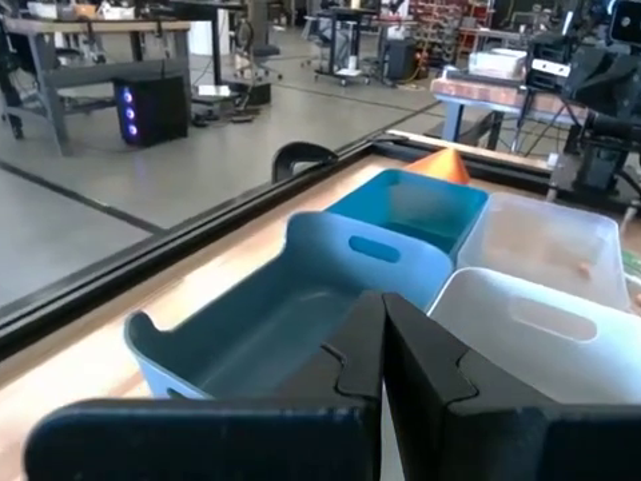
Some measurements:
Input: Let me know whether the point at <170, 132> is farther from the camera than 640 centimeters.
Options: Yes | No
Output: No
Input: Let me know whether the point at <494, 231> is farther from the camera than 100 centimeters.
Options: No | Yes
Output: No
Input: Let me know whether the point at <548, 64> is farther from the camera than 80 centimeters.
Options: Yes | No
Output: No
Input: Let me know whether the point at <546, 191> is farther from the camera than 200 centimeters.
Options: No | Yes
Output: No
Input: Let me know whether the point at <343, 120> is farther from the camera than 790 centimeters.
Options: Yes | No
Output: No
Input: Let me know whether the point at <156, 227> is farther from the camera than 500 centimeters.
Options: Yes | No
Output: No
